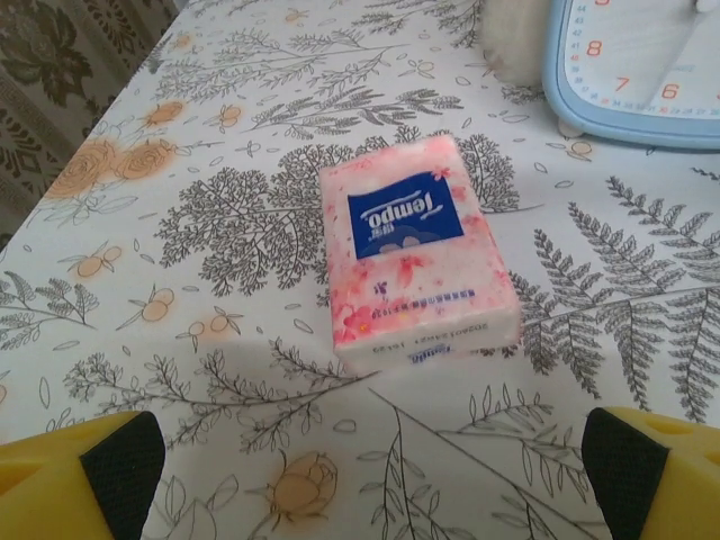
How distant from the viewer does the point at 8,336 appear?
0.18 meters

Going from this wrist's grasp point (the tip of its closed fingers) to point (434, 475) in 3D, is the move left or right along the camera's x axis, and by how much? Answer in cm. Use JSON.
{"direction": "right", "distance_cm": 1.8}

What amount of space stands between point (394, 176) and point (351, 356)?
0.06 metres

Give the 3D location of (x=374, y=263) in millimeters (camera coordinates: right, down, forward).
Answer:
(3, -2, 130)

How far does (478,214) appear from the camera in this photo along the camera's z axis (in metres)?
0.13

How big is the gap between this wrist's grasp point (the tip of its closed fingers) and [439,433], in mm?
41

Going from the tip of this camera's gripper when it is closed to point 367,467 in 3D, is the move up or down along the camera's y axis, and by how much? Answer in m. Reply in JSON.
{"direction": "down", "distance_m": 0.022}

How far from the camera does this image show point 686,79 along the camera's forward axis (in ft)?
0.49

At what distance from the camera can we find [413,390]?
13.5 cm

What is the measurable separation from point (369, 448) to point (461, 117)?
148 millimetres

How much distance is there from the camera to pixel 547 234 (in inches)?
6.17

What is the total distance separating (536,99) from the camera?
0.20 meters

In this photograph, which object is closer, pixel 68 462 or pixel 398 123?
pixel 68 462

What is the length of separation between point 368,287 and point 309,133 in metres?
0.12

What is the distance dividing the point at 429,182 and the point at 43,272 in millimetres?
178

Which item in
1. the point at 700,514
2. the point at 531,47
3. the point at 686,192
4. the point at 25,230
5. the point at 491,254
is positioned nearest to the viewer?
the point at 700,514

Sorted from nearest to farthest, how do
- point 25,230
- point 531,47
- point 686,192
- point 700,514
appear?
point 700,514 < point 686,192 < point 531,47 < point 25,230

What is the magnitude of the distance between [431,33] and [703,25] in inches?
5.44

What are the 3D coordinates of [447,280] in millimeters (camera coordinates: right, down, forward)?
(23, 3, 122)

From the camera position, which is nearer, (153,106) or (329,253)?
(329,253)

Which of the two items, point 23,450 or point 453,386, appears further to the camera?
point 453,386

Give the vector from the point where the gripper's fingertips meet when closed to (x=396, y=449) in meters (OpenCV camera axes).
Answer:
(0.008, 0.017, 0.033)

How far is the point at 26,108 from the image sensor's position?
0.29m

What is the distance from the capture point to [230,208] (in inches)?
7.73

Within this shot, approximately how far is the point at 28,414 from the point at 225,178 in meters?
0.12

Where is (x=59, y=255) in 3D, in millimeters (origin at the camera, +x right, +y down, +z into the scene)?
(-141, -7, 201)

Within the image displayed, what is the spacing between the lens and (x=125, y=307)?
17.6 cm
